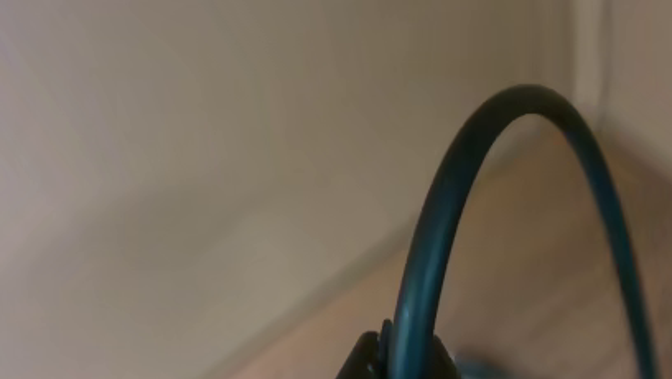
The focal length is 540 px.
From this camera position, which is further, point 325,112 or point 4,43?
point 325,112

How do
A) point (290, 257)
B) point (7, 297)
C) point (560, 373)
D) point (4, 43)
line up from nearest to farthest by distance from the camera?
point (4, 43) → point (7, 297) → point (560, 373) → point (290, 257)

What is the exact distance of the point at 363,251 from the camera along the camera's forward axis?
1.491 feet

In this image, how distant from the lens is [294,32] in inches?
11.24

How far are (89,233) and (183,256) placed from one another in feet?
0.20

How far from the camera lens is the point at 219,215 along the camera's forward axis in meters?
0.35

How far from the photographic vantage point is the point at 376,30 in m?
0.31

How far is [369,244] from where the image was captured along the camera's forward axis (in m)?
0.45

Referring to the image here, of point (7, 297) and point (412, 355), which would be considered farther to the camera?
point (7, 297)

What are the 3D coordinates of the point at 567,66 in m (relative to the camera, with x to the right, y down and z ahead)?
(0.187, -0.099, 0.406)

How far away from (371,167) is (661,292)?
22.5 centimetres

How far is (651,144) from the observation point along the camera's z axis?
0.39 meters

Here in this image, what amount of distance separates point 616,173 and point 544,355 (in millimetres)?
160

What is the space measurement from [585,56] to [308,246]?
10.26 inches

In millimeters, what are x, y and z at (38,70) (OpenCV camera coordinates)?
(-127, -52, 246)

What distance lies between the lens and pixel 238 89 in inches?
11.60

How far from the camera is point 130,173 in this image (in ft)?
0.99

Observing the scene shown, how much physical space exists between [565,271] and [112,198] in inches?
12.25

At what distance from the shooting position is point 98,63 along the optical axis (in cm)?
25.5

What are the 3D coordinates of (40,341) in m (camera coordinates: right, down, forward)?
(-0.178, 0.093, 0.355)

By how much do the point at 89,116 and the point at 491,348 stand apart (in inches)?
11.75

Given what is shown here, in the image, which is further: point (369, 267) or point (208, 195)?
point (369, 267)

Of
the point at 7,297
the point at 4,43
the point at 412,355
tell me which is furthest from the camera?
the point at 7,297
